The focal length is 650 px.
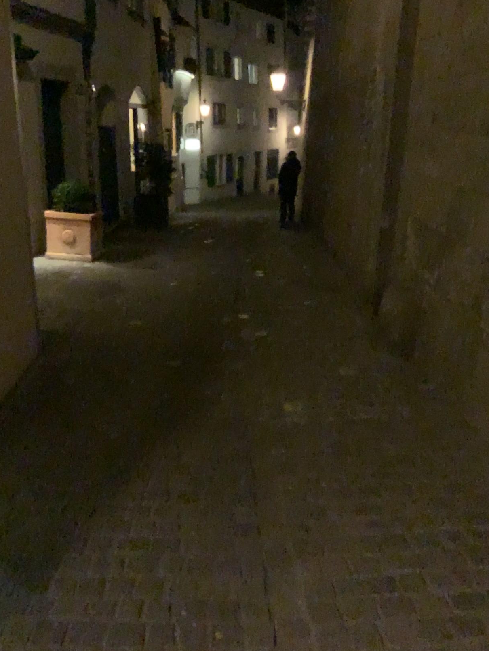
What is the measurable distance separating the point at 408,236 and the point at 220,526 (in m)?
2.63

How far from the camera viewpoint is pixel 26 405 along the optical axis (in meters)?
3.40

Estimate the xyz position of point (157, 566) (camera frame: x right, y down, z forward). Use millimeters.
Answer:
(-297, 818, 2200)

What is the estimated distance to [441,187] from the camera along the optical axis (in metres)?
3.91

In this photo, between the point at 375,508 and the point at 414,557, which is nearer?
the point at 414,557

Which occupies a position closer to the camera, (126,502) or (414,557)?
(414,557)

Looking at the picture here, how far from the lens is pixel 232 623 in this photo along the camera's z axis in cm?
196

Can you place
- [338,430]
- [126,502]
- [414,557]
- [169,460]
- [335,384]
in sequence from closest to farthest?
[414,557], [126,502], [169,460], [338,430], [335,384]

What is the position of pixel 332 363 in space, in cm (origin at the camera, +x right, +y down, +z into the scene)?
(58, 25, 427)

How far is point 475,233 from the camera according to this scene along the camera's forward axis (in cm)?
335

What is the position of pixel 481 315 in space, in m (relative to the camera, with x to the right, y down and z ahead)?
(1.20, -0.05, 3.28)

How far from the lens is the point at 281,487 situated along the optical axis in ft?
8.97

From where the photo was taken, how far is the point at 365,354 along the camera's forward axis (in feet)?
14.5

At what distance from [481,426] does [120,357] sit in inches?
90.0

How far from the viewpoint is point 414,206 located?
4.34 m

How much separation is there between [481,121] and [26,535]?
287 cm

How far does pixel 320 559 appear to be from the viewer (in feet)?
7.41

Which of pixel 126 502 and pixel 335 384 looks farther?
pixel 335 384

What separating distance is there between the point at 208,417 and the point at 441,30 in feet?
9.13

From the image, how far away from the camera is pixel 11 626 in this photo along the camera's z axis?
74.7 inches

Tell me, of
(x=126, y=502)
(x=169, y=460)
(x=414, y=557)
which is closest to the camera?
(x=414, y=557)

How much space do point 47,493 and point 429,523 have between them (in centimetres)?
150

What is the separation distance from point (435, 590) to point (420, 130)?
10.5ft
